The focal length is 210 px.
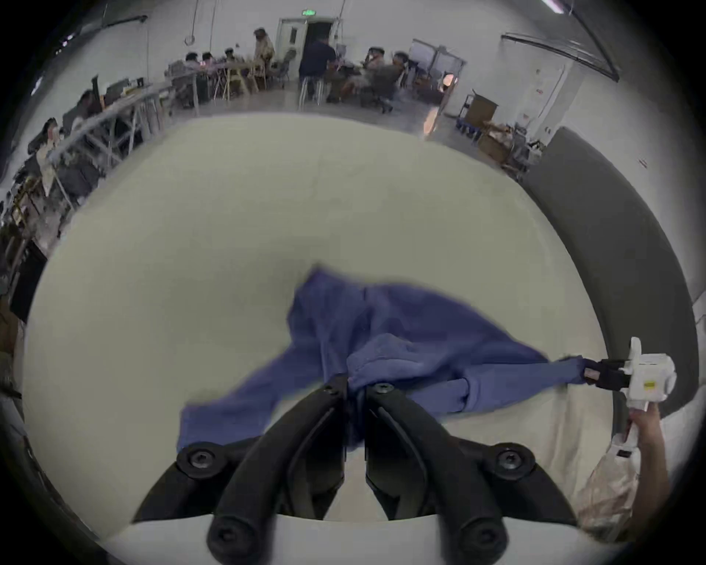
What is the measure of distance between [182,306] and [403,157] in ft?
2.225

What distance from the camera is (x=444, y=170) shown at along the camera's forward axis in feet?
1.987

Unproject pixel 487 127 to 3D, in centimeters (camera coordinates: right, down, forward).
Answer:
(275.8, -321.0, 291.7)

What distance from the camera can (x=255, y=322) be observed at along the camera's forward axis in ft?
0.770

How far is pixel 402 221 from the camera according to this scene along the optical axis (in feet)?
1.274

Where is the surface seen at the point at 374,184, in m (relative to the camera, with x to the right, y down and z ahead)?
(0.049, -0.225, 0.443)

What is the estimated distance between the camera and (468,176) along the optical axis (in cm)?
64.4

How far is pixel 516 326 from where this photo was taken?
31.9 cm

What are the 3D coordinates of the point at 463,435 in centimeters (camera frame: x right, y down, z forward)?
(11.5, 16.0, 16.2)

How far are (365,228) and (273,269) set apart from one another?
0.172 m

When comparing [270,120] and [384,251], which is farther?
[270,120]

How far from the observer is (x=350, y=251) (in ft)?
1.055

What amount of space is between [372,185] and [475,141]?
17.466 ft

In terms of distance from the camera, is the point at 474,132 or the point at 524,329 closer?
the point at 524,329

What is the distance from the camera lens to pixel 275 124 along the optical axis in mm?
568

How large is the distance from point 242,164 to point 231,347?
1.377ft

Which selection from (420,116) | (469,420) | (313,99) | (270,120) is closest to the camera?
(469,420)

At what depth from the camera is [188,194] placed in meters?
0.321

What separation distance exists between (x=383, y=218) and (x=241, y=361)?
330mm

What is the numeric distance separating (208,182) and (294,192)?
0.676ft

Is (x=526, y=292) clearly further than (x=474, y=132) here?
No

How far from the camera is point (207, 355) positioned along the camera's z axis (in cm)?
19.8

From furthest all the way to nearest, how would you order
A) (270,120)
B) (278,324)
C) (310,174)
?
1. (270,120)
2. (310,174)
3. (278,324)
